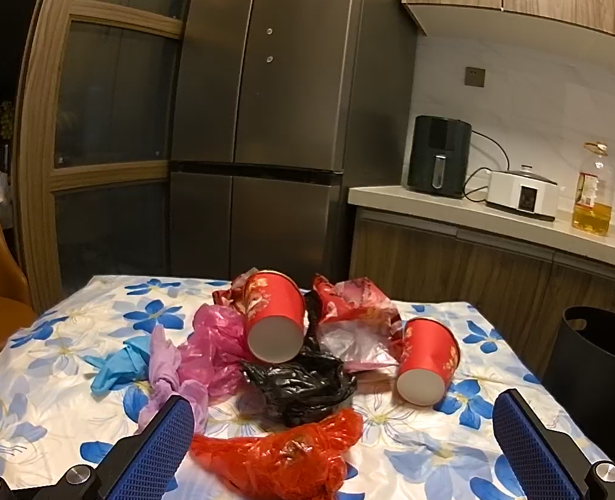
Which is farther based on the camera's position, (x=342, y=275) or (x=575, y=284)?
(x=342, y=275)

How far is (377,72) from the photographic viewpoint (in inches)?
44.49

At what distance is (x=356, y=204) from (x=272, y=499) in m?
0.965

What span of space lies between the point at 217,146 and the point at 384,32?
27.47 inches

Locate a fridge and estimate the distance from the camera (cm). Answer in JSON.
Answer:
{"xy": [277, 94], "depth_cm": 105.2}

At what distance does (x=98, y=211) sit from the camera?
3.884 feet

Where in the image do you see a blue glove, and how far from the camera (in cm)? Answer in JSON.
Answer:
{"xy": [118, 364], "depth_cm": 32.9}

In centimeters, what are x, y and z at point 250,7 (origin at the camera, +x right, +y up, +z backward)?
(-21.3, 83.2, -104.4)

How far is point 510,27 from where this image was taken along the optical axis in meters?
1.064

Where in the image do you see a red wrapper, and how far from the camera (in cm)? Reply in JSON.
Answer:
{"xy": [355, 310], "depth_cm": 37.5}

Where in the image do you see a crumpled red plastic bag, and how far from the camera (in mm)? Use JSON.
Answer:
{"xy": [289, 464], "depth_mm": 212}

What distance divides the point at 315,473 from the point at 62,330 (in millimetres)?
409

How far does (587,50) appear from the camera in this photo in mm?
975

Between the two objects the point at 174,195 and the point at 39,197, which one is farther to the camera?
the point at 174,195

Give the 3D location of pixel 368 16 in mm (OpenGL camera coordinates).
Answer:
(166, 741, -972)

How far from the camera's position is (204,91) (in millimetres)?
1203

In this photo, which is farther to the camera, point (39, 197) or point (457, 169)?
point (457, 169)

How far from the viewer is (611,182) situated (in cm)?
98.0

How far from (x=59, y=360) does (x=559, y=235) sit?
1107 mm

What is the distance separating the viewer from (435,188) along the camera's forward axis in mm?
1252

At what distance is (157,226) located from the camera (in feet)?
4.747

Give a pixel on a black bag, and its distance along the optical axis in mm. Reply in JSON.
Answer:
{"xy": [301, 382], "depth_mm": 301}
